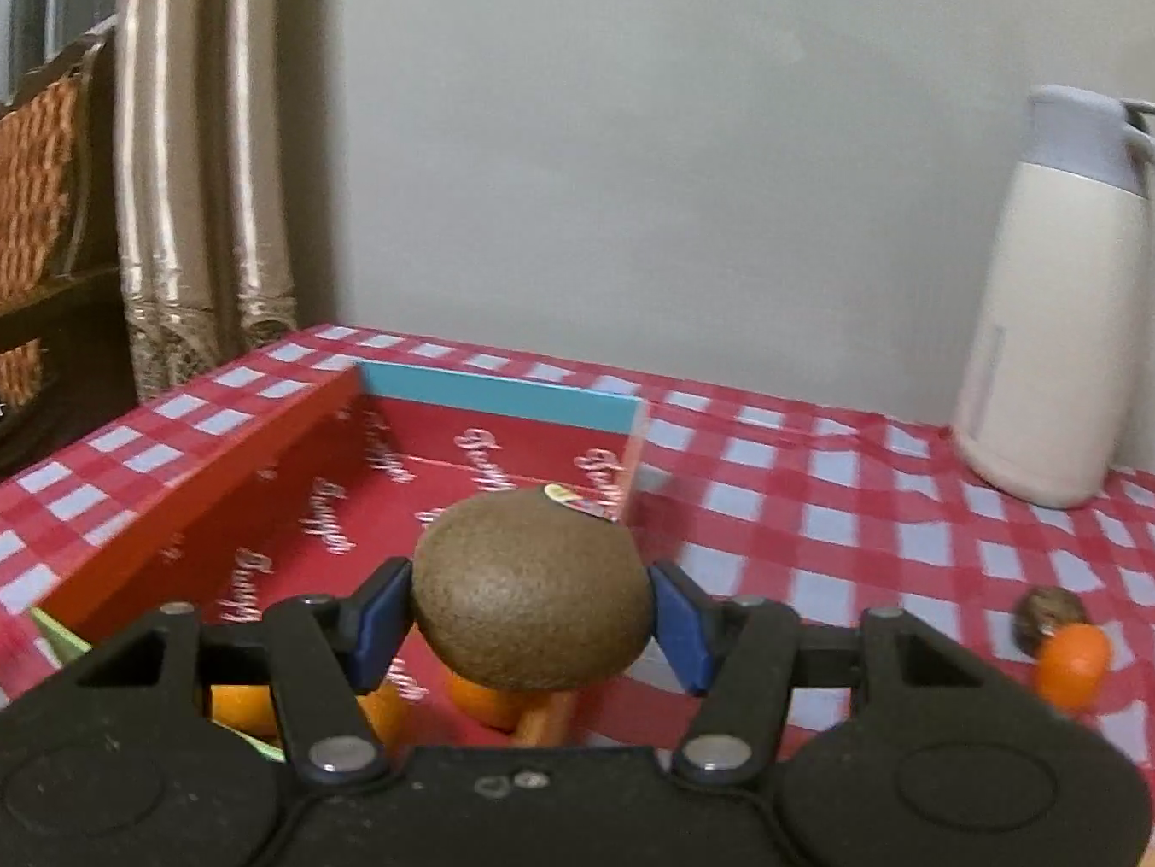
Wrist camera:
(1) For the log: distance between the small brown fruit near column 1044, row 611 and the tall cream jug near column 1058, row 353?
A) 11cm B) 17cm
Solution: B)
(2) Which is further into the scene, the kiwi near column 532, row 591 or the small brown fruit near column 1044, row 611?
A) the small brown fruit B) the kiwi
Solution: A)
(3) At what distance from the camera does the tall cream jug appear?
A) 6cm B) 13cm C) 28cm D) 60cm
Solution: C)
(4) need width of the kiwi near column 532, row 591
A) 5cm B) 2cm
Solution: A)
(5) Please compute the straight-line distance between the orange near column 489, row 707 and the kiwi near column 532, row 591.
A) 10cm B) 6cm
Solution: A)
